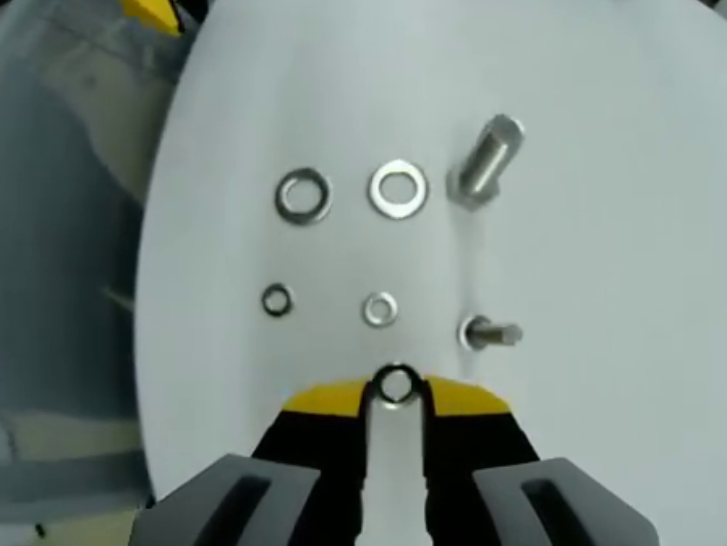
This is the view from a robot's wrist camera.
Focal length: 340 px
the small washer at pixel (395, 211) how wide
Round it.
4 cm
